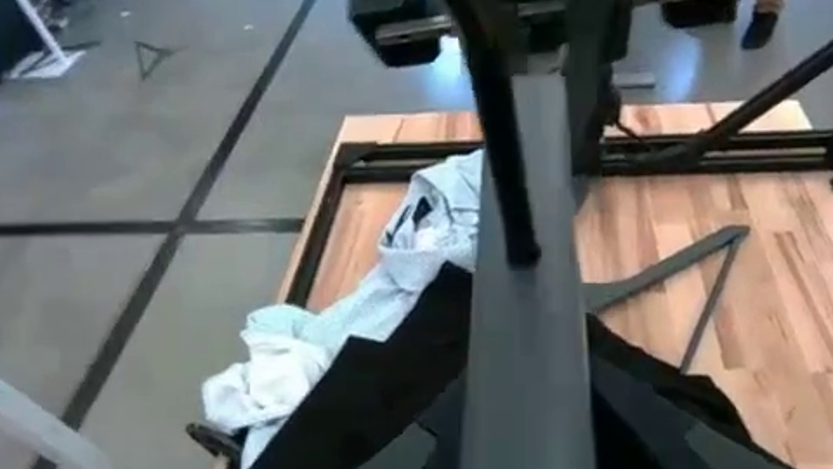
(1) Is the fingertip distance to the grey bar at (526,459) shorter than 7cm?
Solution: yes
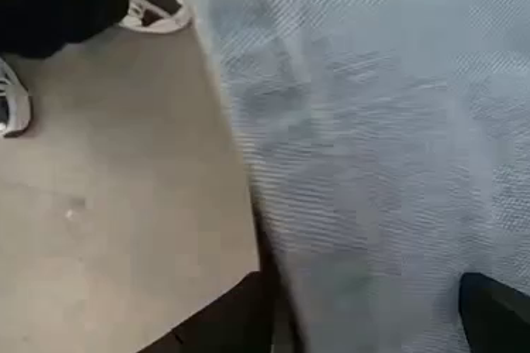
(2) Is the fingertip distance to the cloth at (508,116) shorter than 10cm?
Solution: yes
